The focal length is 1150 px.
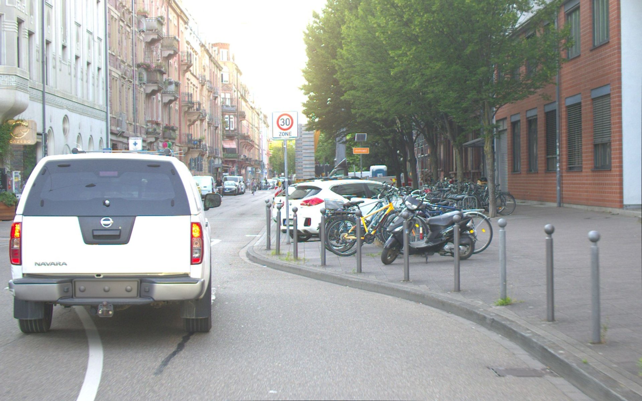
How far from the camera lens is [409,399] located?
8096 mm

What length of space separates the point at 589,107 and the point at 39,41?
2232cm

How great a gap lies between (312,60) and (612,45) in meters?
25.4

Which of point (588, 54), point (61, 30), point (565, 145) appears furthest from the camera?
point (61, 30)

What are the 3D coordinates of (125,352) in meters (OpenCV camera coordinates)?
(-1.71, 1.37, 10.12)

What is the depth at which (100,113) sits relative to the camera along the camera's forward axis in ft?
190

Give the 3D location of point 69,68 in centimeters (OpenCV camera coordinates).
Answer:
(-1111, -567, 5102)

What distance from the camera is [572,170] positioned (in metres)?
40.2

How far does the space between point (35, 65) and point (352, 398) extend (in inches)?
1419

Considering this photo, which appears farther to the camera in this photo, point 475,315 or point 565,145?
point 565,145

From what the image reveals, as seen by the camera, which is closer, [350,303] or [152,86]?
[350,303]

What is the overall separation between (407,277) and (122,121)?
49034 millimetres

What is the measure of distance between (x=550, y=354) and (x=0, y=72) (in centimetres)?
3311

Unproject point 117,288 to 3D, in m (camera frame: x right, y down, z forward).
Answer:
(-1.74, 0.79, 9.91)

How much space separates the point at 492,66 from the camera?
3387cm

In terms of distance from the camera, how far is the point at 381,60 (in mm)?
41531

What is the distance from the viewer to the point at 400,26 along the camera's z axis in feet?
115

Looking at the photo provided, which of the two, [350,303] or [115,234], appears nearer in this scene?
[115,234]

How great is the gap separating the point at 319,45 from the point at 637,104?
91.7 feet

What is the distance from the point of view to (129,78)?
6638 cm

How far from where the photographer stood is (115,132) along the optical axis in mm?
62420

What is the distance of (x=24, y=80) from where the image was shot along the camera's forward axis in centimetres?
4041

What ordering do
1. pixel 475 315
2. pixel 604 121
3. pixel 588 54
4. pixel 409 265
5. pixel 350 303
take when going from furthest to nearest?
pixel 588 54
pixel 604 121
pixel 409 265
pixel 350 303
pixel 475 315
